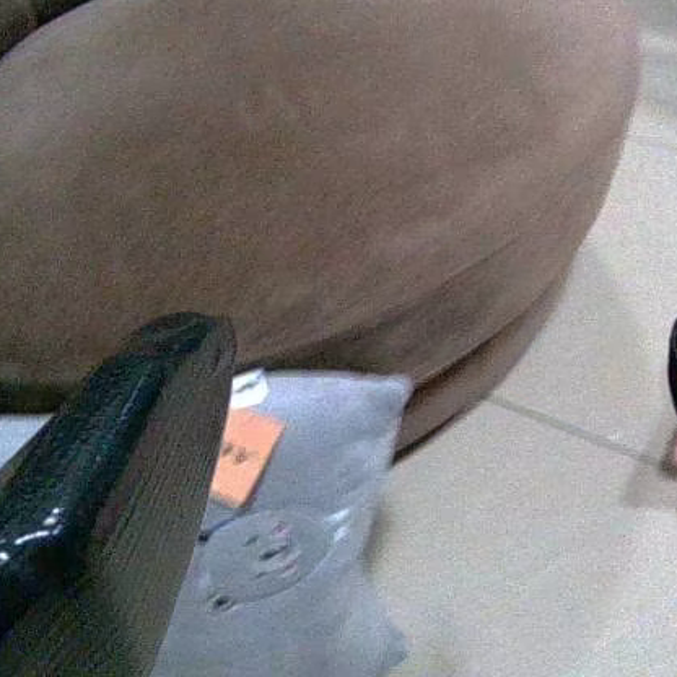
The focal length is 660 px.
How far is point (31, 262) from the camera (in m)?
0.429
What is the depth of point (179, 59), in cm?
54.4
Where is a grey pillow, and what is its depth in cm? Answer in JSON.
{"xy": [277, 599], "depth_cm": 39.5}
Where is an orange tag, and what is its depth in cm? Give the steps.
Location: (248, 441)
Edge pixels: (219, 498), (259, 414)
Size in the image = √((259 − 219)² + (498 − 414)²) = 93 px
Physical size ≈ 4.7 cm
Depth = focal length × physical size / size in the image = 660 × 4.7 / 93 = 33.4 cm
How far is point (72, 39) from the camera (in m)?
0.614
